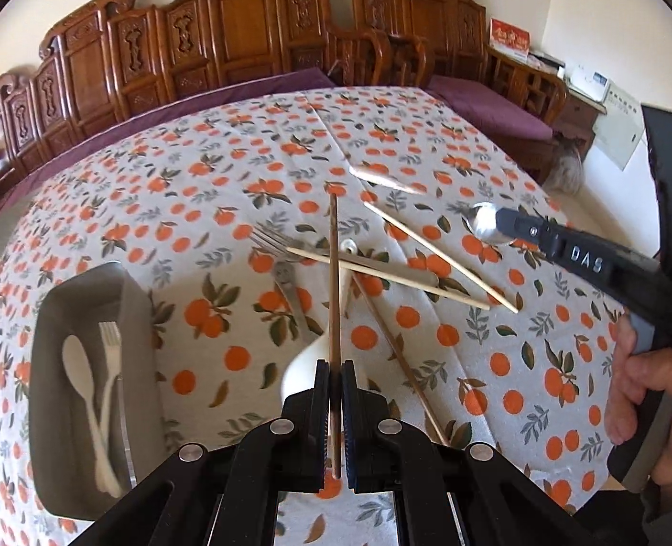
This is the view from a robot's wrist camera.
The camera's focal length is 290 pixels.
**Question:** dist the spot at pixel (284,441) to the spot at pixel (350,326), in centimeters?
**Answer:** about 16.4 cm

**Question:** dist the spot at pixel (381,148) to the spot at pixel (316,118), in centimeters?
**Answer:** about 14.9 cm

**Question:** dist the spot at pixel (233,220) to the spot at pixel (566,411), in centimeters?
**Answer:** about 38.7 cm

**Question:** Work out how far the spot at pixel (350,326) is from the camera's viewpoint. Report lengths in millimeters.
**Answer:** about 232 mm

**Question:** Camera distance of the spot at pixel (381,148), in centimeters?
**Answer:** about 40.2 cm

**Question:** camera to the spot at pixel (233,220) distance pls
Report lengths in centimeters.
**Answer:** about 30.6 cm

